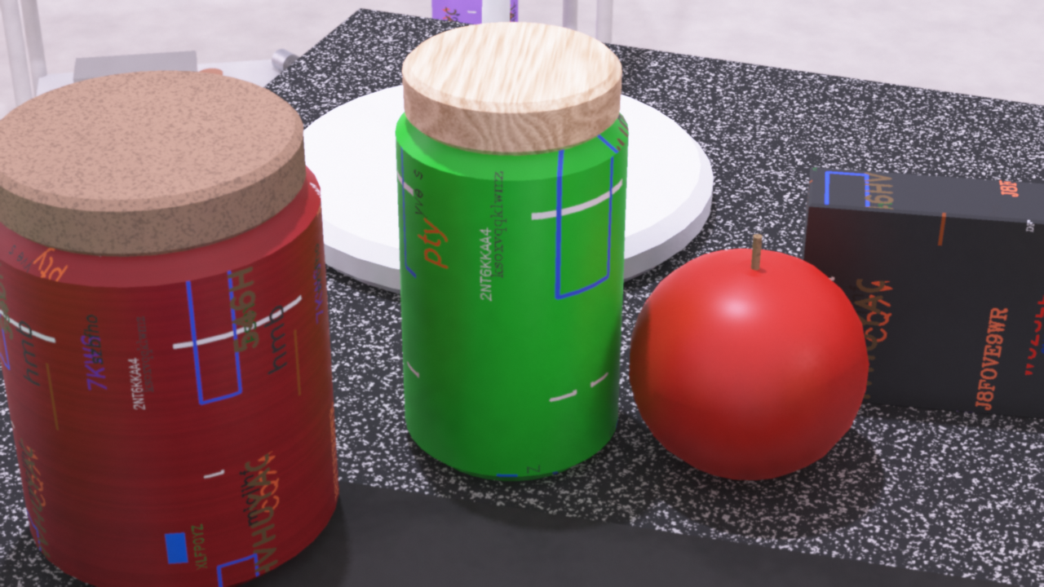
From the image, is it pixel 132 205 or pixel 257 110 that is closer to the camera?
pixel 132 205

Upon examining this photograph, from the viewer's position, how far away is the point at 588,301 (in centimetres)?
48.2

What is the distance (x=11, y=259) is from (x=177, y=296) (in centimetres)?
4.2

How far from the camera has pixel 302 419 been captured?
45.1cm

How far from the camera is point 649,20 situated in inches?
96.56

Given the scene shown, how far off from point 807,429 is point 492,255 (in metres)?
0.10

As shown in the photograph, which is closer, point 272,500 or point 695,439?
point 272,500

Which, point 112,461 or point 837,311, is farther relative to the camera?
point 837,311

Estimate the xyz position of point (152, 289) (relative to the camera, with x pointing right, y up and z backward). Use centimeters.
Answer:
(-8.6, 0.1, -40.7)

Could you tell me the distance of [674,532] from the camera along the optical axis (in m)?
0.49

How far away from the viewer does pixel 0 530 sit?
490 millimetres

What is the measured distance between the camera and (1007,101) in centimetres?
74.4

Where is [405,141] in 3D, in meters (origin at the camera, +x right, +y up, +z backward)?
(-0.031, 0.041, -0.471)

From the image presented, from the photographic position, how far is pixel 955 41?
7.842ft

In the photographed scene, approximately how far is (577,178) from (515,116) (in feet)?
0.08

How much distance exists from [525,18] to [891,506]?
79.17 inches

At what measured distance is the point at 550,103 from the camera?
44.9cm
